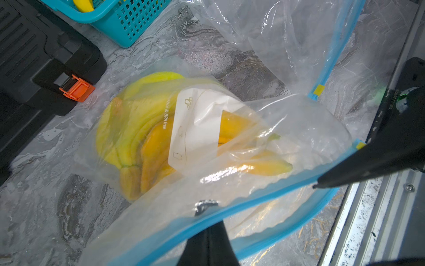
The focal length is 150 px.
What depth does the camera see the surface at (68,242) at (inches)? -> 9.1 inches
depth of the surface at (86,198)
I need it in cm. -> 24.6 centimeters
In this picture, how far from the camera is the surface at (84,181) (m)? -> 0.252 meters
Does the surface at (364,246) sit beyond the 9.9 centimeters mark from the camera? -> Yes
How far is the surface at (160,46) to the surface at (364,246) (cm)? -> 47.7 centimeters
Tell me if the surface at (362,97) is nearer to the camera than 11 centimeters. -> No
